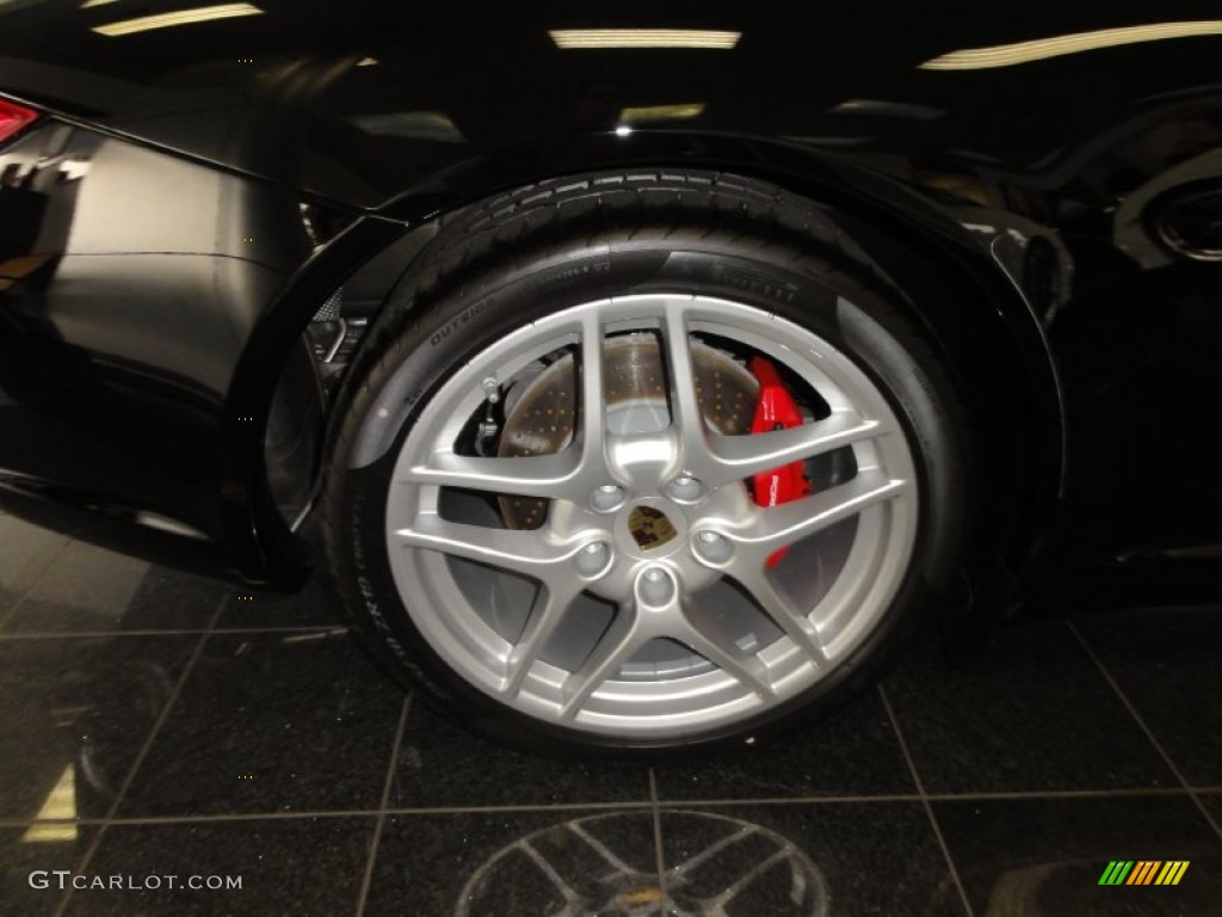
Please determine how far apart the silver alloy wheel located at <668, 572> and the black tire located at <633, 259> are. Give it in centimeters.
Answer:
33.2 cm
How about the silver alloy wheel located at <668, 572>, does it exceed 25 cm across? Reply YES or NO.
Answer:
YES
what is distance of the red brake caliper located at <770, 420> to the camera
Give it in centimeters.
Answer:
144.5 cm
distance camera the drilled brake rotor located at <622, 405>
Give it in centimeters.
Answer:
141.5 cm
